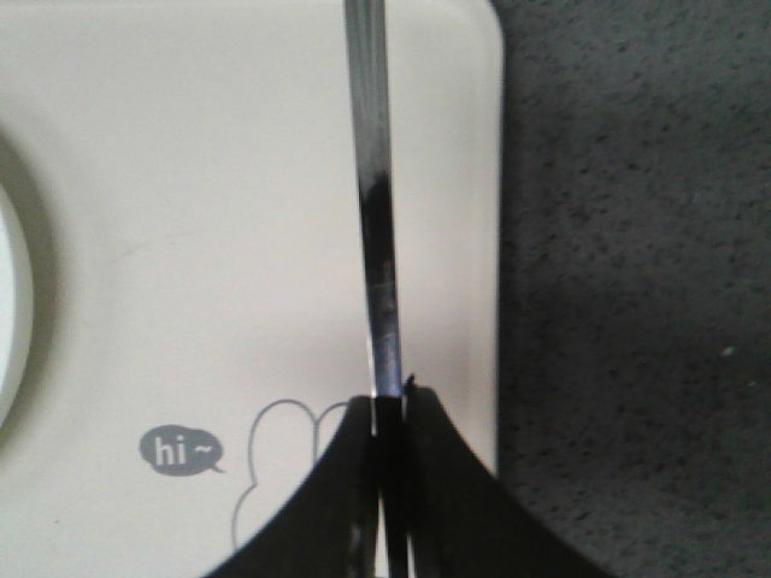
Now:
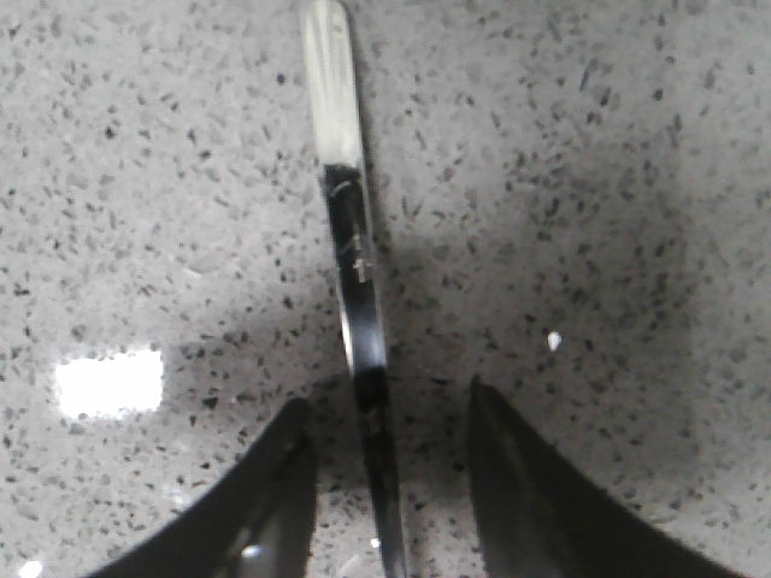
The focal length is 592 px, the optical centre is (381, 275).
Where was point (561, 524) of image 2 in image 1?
on the gripper
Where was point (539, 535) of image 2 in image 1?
on the gripper
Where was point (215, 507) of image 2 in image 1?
on the gripper
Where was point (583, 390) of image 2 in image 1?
out of view
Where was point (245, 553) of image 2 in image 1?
on the gripper
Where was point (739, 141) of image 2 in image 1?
out of view
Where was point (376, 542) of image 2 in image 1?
out of view
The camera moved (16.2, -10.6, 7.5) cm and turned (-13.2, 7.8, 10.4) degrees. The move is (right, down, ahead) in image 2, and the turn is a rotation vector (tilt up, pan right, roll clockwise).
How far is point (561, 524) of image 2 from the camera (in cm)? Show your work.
Same point in image 1: it moves with the camera, so can't triangulate
Depth by eye: about 7.0 cm
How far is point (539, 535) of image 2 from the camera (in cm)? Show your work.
Same point in image 1: it moves with the camera, so can't triangulate
Depth by eye: about 7.4 cm
